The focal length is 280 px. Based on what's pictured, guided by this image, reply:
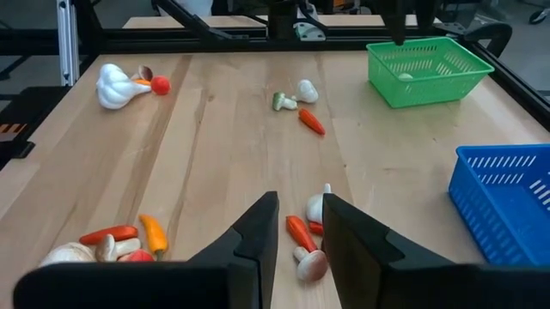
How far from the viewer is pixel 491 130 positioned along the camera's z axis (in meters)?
0.391

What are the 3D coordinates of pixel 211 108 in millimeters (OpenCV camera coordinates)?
(-96, -71, 423)

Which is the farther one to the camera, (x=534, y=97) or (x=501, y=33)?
(x=501, y=33)

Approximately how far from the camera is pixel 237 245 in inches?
2.54

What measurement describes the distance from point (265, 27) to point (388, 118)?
33.9 centimetres

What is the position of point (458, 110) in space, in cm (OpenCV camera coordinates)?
(28.0, -6.9, 42.2)

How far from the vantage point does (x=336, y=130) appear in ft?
1.276

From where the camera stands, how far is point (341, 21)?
64.8 centimetres

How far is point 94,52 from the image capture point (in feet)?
1.761

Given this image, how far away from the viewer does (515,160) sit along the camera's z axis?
0.293m

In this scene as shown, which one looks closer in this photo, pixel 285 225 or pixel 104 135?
pixel 285 225

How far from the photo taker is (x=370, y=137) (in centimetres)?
37.8

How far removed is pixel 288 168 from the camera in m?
0.340

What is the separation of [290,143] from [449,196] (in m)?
0.195

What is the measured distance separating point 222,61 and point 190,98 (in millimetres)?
126

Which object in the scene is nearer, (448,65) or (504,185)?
(504,185)

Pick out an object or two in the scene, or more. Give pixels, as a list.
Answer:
- white bulb [317, 206]

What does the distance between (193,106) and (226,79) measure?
3.44 inches
